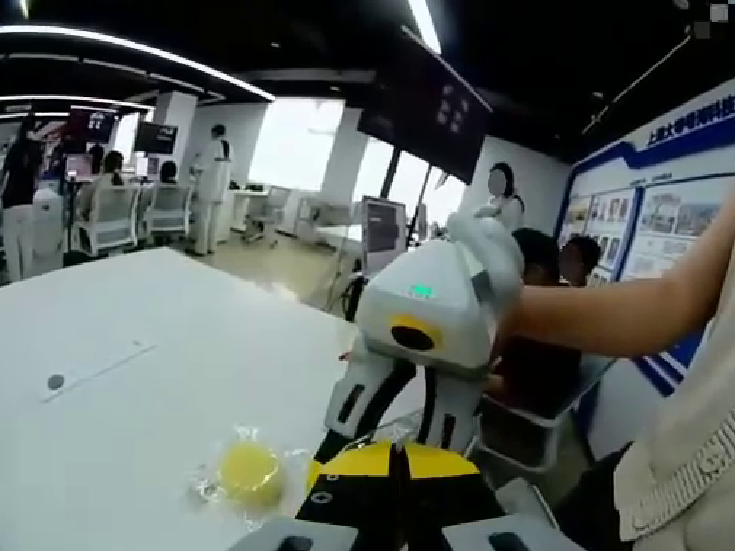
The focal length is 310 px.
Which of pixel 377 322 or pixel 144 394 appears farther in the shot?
pixel 144 394

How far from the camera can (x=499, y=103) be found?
3186mm

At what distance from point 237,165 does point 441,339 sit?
20.333 ft

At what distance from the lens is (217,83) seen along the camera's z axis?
4495 mm

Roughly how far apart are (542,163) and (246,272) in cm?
436.6

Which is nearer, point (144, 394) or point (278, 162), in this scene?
point (144, 394)

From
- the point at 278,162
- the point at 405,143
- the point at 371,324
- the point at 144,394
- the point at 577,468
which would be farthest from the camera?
the point at 278,162

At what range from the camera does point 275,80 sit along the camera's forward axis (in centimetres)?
400.0

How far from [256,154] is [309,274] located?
3.087 m

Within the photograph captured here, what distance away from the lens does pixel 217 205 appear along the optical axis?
3.419 metres

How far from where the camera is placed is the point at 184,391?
425 millimetres

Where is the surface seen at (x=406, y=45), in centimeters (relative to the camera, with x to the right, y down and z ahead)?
(9.0, -64.7, 68.2)

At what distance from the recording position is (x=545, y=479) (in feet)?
3.982

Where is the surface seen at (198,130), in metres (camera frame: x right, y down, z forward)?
(-3.725, -3.206, 5.460)

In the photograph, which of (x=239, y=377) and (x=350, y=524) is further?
(x=239, y=377)

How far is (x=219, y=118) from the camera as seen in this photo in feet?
17.493

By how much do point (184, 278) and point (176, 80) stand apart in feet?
19.401

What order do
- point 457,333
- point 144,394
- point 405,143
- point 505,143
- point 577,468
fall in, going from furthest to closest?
point 505,143, point 577,468, point 405,143, point 144,394, point 457,333

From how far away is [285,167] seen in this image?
16.846 feet

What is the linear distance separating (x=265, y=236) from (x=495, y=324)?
188.86 inches

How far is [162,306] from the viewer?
667mm

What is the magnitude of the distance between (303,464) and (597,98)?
138.77 inches

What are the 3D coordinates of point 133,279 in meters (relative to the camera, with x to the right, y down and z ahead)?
(-0.726, -0.004, 0.750)
